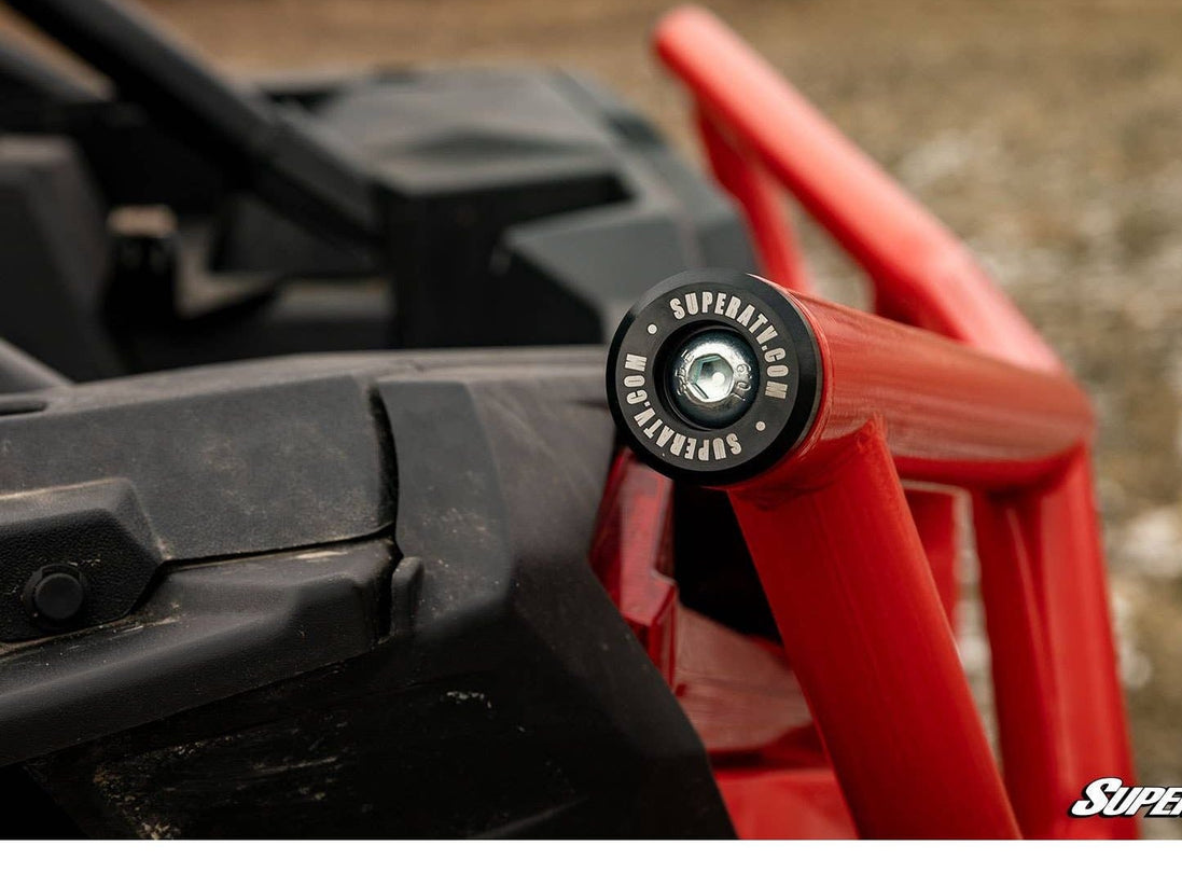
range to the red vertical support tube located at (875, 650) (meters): 0.58
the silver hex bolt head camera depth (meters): 0.51
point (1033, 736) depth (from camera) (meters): 0.73
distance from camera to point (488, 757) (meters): 0.60
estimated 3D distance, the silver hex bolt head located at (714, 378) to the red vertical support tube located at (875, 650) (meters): 0.11
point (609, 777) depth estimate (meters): 0.61
